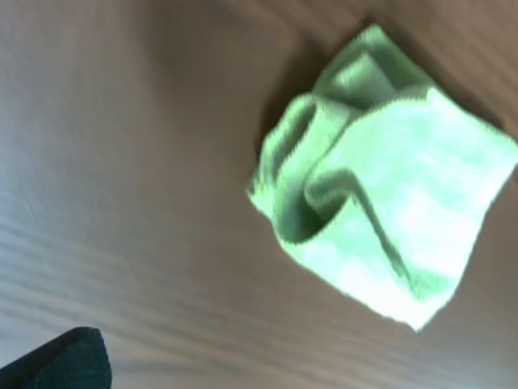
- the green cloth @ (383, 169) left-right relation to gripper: right
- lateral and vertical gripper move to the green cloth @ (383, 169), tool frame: 2.9 cm to the right, 4.1 cm down
